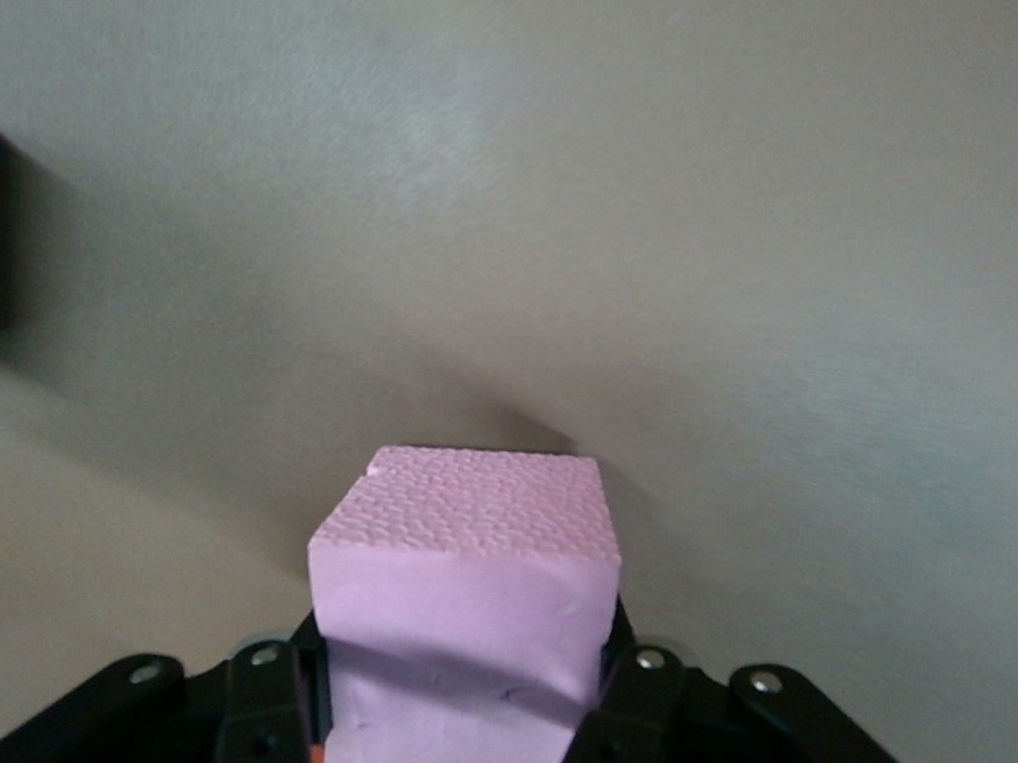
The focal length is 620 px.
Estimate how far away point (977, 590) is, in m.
0.184
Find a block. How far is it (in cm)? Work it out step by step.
Position in the image: (465, 565)
Edge pixels: (314, 604), (614, 604)
Size in pixels = 614 - 314 = 300 px
Real size ≈ 6.0 cm
Depth = focal length * real size / size in pixels = 620 * 6.0 / 300 = 12.4 cm
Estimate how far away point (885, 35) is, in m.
0.154
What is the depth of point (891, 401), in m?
0.174
